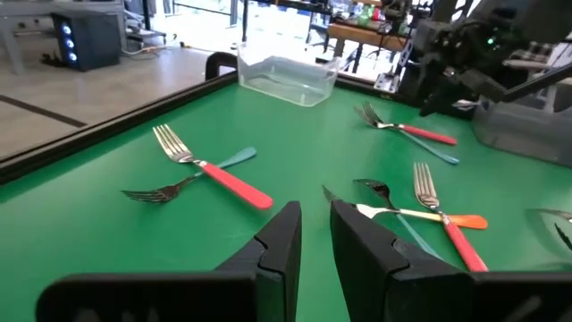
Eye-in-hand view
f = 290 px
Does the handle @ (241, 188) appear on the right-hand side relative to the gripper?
no

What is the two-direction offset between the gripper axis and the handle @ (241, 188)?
6.0 centimeters left; 7.1 centimeters down

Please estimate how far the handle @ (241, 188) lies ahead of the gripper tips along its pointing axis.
17.8 centimeters

